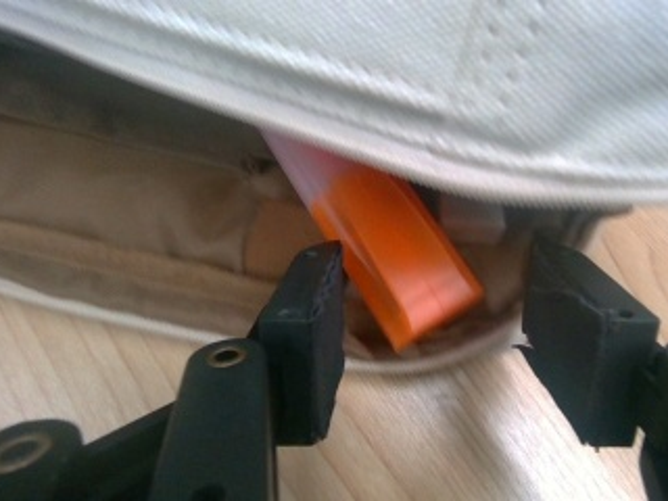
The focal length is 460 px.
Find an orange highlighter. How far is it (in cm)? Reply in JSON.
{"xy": [420, 287], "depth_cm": 8.7}
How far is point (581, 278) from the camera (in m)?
0.080
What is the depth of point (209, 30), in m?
0.069
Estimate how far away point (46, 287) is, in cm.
11.7
